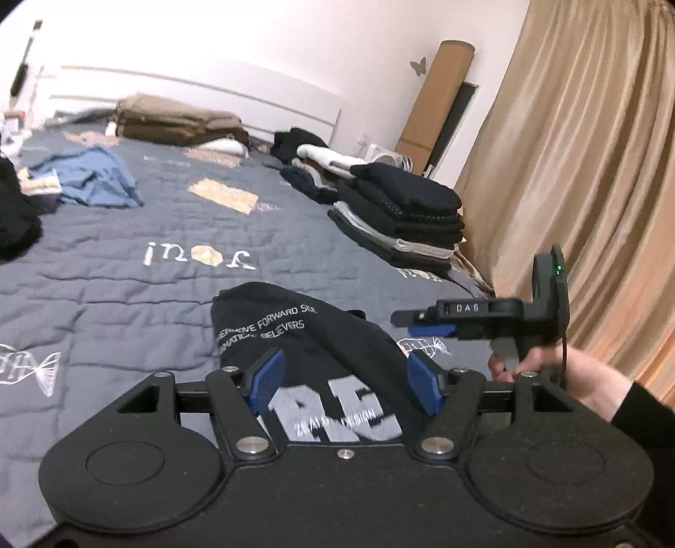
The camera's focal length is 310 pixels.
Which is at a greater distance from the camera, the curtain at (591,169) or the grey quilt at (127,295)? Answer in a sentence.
Between the curtain at (591,169) and the grey quilt at (127,295), the object deeper in the scene is the curtain.
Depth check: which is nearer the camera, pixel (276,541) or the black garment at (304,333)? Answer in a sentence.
Looking at pixel (276,541) and the black garment at (304,333), the camera sits closer to pixel (276,541).
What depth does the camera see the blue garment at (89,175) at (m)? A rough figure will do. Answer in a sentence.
Looking through the camera, the blue garment at (89,175) is about 0.49 m away.
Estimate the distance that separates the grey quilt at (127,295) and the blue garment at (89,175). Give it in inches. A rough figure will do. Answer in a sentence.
The grey quilt at (127,295) and the blue garment at (89,175) are 16 in apart.
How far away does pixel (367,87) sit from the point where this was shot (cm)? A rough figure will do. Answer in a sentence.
Pixel (367,87) has a depth from the camera of 183 cm.
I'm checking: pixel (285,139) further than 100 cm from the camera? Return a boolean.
true
